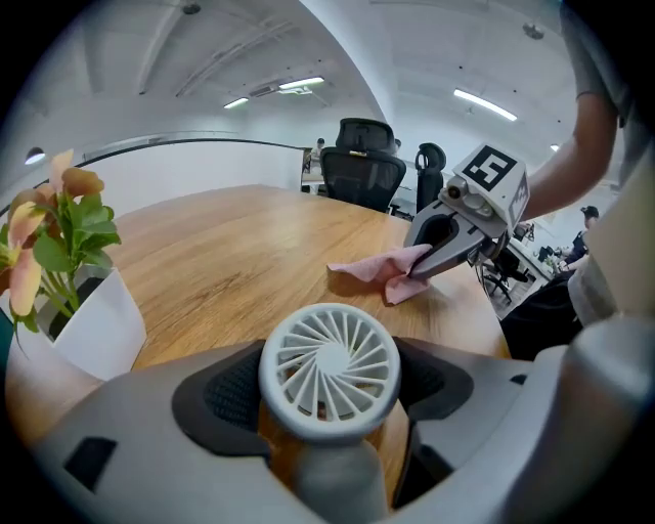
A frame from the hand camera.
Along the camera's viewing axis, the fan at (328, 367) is 8 cm out.
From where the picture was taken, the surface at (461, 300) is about 19 cm away.
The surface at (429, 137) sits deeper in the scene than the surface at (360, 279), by 249 cm.
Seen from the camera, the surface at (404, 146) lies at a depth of 305 cm.
